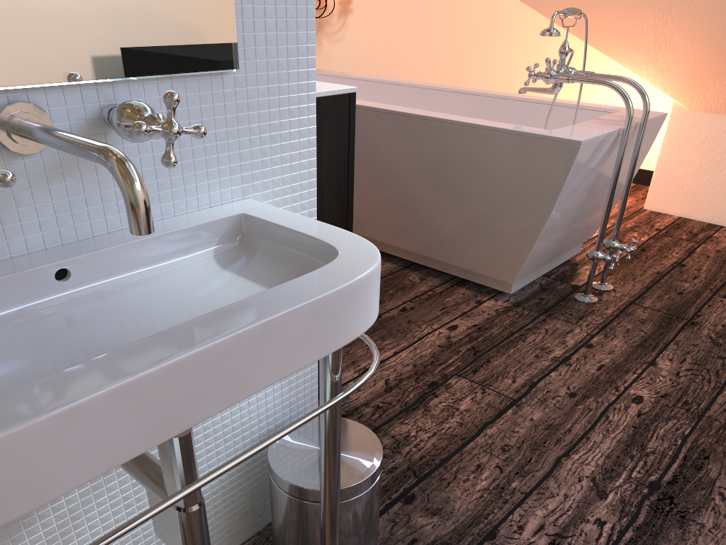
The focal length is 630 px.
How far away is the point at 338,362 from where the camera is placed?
0.78 m

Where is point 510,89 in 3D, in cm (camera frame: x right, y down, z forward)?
(103, -147, 442)

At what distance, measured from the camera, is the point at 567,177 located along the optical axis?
2017 mm

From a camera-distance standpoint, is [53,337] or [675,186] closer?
[53,337]

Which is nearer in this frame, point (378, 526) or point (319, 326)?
point (319, 326)

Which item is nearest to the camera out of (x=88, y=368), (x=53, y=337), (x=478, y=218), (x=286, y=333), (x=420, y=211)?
(x=88, y=368)

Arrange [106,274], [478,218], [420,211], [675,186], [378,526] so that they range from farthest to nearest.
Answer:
[675,186] → [420,211] → [478,218] → [378,526] → [106,274]

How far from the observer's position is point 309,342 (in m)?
0.69

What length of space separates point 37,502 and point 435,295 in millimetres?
2031

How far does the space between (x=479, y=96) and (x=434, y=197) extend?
2.58ft

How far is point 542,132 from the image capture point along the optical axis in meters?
2.05

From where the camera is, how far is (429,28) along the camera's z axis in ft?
15.4

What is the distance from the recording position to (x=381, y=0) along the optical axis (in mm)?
4882

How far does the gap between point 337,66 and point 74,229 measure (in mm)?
4957

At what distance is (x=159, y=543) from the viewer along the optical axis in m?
1.15

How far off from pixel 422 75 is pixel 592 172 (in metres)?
2.99

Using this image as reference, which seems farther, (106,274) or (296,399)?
(296,399)

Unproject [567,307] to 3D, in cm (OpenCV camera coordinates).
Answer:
(78, 4, 239)

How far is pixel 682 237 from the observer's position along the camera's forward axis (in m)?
3.13

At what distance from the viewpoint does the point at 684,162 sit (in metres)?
3.33

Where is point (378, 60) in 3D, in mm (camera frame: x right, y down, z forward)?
(129, -1914, 5080)

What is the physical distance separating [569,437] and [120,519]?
45.3 inches

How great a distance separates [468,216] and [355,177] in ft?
1.83
